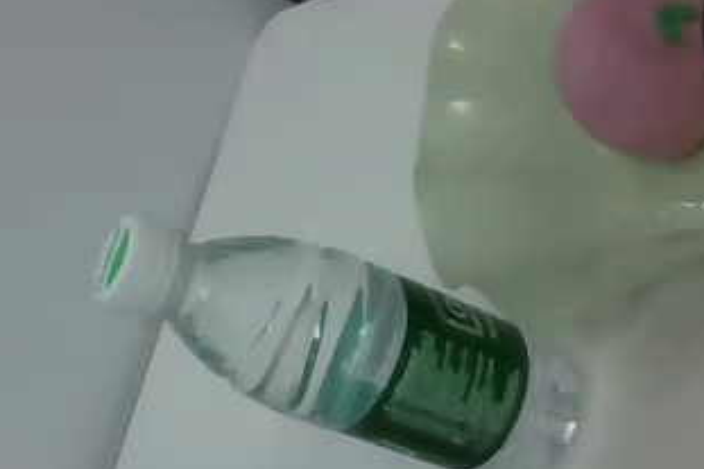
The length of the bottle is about 17.8 centimetres.
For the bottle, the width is 5.7 centimetres.
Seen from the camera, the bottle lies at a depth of 44.7 centimetres.
